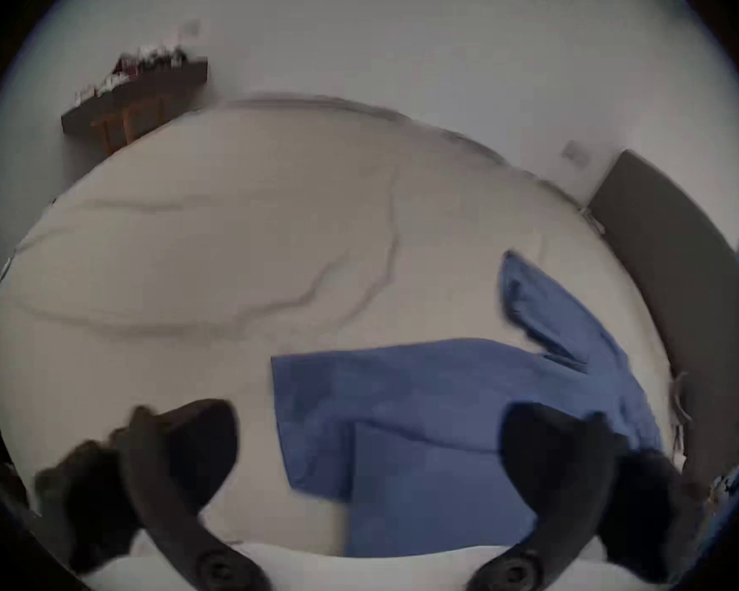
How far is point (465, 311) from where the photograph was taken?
0.264 metres

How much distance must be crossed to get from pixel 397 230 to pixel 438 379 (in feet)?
0.691

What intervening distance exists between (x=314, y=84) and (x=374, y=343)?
48.14 inches

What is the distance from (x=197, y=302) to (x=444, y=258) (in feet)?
0.985

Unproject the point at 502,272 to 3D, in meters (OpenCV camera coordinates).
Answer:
(0.205, -0.035, 0.331)

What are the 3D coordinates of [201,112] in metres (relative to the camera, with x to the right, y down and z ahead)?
(-0.651, -0.696, 0.586)

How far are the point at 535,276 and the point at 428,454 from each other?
1.142ft

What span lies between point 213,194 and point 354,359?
0.324 metres

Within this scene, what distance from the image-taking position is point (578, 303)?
0.348 meters

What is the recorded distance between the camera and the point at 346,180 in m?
0.391

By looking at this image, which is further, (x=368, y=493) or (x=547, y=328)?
(x=547, y=328)

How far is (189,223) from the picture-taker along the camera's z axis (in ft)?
0.822

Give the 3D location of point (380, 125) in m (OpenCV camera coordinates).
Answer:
(0.039, -0.616, 0.722)

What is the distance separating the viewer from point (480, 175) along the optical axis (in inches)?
24.52

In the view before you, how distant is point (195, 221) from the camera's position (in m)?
0.255

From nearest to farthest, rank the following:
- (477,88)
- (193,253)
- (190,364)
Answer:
(190,364) → (193,253) → (477,88)

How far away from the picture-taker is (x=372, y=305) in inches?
9.46

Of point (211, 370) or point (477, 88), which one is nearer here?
point (211, 370)

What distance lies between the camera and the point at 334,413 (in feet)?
0.553

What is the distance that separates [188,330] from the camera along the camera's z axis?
0.175 meters

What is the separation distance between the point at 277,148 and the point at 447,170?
0.429 metres

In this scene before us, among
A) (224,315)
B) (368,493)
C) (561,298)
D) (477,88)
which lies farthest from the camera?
(477,88)

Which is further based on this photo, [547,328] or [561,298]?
[561,298]
